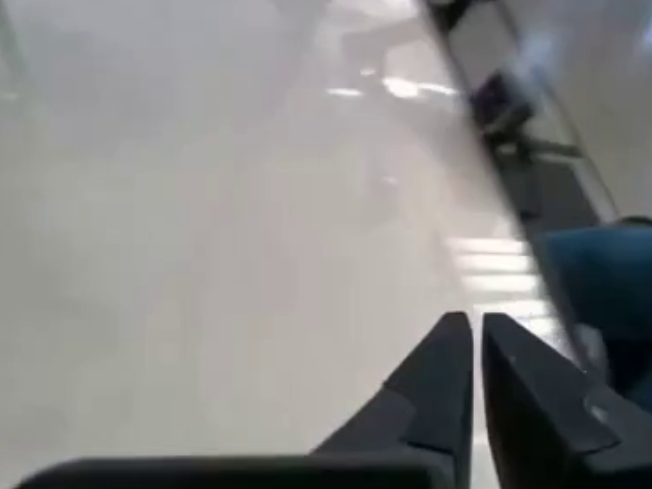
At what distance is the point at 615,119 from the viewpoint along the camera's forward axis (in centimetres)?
234.7

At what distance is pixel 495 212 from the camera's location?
42.9cm

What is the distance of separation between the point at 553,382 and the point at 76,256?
0.837 feet

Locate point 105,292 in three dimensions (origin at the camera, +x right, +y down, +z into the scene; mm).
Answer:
(-98, 22, 279)

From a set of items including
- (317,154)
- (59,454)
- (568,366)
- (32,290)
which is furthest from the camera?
(317,154)

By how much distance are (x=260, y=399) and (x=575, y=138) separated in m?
2.184

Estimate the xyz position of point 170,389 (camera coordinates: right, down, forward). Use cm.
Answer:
(-6.6, 6.4, 26.5)

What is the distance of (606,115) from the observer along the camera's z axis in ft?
7.675

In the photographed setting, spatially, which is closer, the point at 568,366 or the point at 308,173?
the point at 568,366

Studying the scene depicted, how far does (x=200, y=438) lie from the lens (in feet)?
0.848

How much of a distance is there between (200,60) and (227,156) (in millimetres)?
78

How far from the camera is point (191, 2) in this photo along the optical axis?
41.4 centimetres

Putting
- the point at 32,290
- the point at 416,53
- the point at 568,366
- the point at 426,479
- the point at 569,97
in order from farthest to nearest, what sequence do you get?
the point at 569,97
the point at 416,53
the point at 32,290
the point at 568,366
the point at 426,479

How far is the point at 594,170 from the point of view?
2.079 m

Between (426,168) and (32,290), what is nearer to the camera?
(32,290)

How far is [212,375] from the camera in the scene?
276 millimetres

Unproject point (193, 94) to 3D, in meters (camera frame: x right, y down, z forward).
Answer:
(-0.079, -0.092, 0.368)

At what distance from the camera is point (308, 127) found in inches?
15.51

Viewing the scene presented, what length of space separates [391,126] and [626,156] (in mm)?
2169

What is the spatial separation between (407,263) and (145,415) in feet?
0.580

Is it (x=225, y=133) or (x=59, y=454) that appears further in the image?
(x=225, y=133)

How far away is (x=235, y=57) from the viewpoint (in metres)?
0.401

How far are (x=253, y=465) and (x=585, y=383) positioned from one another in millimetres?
51
